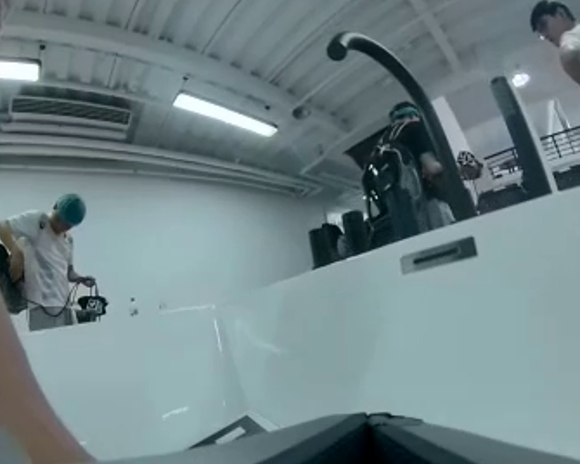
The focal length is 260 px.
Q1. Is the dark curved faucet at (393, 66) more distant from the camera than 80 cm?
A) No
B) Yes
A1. A

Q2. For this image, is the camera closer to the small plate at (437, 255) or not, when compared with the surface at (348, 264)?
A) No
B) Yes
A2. B

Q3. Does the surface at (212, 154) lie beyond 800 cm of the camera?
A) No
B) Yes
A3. A

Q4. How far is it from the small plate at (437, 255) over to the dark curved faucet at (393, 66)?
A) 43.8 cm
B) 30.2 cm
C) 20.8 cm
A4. B

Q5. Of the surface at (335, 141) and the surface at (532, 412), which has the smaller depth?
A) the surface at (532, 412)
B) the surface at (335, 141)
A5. A

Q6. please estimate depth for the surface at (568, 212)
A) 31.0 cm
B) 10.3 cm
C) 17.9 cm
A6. C

